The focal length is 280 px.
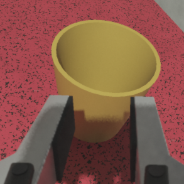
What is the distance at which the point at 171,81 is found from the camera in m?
0.30

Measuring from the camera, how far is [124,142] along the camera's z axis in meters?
0.24

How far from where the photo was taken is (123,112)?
19.6 centimetres

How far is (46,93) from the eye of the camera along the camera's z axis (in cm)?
26.4

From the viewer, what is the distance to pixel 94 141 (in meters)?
0.23

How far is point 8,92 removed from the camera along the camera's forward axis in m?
0.26

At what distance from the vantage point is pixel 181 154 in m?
0.24

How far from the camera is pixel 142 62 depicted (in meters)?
0.22

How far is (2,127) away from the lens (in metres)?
0.24
